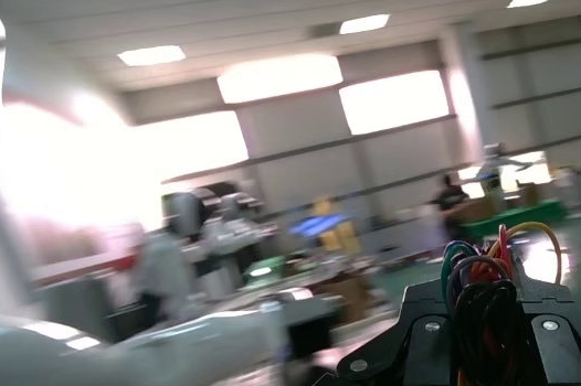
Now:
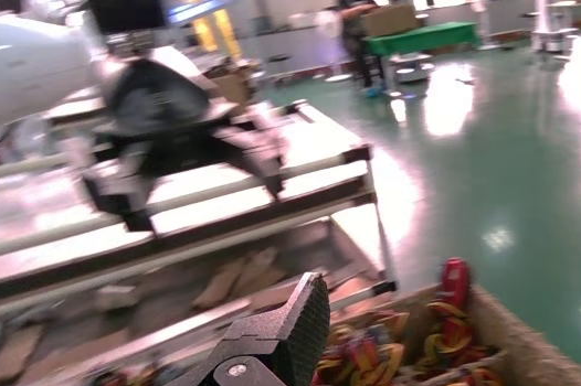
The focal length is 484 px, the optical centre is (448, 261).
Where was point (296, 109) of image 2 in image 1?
hidden
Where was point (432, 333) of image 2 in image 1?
out of view
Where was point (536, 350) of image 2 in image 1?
out of view
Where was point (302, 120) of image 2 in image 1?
hidden
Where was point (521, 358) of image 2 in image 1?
out of view
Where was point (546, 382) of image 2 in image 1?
out of view
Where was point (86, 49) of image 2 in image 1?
[266, 325]
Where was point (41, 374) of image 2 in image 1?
out of view
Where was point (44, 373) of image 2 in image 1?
out of view
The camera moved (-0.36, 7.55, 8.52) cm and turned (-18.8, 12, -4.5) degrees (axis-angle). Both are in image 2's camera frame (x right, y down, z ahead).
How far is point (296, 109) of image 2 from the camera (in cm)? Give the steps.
In image 1: hidden, so can't triangulate
Depth ≈ 158.8 cm
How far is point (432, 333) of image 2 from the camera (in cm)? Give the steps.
In image 1: out of view, so can't triangulate
Depth ≈ 49.5 cm
